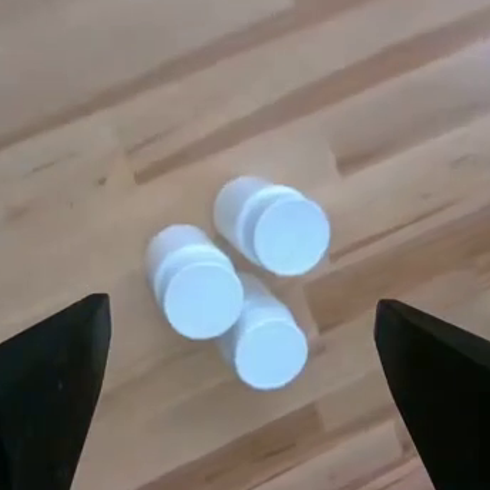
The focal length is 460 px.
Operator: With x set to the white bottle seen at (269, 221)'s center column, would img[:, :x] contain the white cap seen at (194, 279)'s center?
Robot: Yes.
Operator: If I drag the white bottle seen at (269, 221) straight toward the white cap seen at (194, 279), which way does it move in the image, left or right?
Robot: Left.
